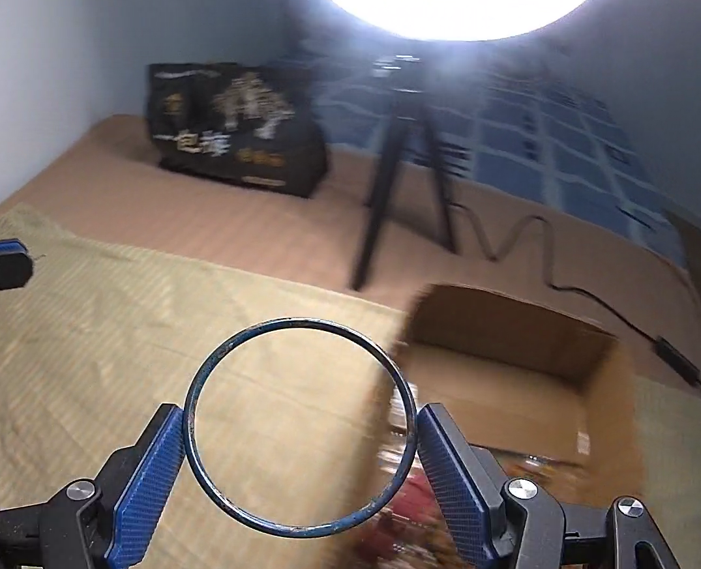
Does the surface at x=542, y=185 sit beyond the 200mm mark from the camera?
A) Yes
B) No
A
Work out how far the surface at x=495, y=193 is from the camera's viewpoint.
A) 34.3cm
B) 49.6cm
B
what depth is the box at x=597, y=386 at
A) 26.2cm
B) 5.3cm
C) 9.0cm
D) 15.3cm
A
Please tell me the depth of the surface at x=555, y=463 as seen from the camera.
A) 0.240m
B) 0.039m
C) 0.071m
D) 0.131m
A
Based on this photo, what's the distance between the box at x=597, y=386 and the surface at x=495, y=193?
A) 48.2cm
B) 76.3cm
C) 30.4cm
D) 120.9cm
C
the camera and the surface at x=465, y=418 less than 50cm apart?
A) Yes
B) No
A
